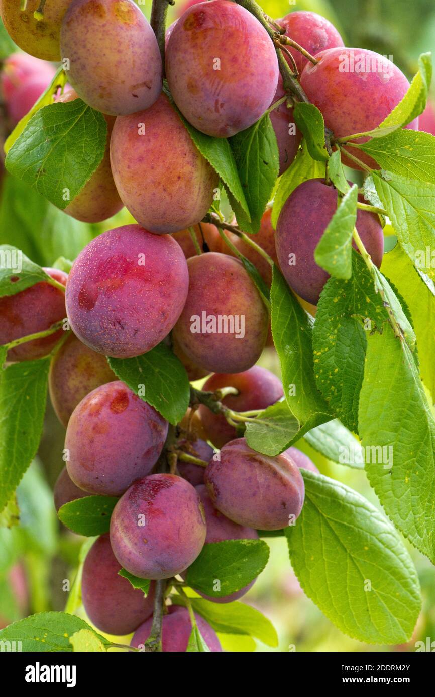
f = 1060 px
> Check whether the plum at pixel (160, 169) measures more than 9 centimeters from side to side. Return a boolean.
False
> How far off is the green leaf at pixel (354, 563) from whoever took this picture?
40.7 centimeters
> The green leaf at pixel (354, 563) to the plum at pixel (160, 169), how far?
16.7 centimeters
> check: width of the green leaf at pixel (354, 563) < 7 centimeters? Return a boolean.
True
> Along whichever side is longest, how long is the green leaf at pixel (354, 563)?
7.6 centimeters
